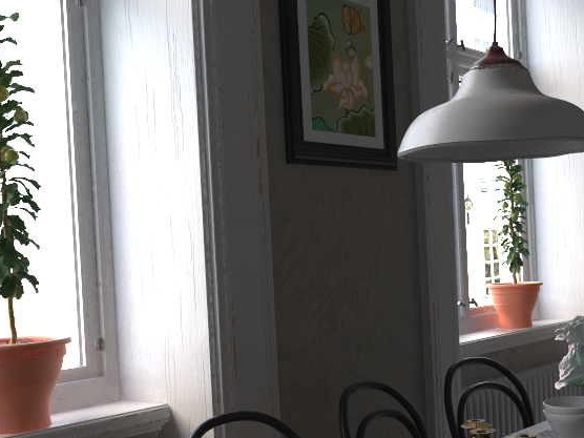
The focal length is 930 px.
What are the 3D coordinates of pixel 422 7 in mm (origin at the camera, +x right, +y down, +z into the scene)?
(443, -713, 3156)

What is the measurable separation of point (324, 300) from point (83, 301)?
665mm

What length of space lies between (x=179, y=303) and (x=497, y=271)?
9.25 metres

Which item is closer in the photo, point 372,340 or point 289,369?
point 289,369

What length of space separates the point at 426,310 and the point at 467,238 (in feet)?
25.8

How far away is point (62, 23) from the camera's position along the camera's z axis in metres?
2.66

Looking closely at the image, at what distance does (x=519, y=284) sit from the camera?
4.01 meters

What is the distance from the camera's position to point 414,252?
3088 mm

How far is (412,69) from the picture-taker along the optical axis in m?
3.13

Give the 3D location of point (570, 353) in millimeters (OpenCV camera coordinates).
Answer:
(555, 268, 1797)

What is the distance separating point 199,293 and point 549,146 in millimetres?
1015

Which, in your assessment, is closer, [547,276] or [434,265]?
[434,265]

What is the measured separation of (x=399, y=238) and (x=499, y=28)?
9216 mm

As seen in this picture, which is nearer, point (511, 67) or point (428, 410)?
point (511, 67)

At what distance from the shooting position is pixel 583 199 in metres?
4.33

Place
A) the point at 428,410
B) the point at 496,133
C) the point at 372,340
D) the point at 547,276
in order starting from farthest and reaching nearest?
the point at 547,276 > the point at 428,410 > the point at 372,340 > the point at 496,133

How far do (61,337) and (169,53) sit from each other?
77cm

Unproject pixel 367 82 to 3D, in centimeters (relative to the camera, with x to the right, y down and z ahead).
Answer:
(24, -43, 294)

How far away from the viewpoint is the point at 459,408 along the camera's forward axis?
2846mm

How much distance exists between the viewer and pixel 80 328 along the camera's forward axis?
2629 millimetres

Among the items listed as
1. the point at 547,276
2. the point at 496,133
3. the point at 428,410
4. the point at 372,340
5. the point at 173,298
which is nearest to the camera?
the point at 496,133

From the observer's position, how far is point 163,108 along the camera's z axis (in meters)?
2.50

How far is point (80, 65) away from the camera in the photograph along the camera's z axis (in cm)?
265
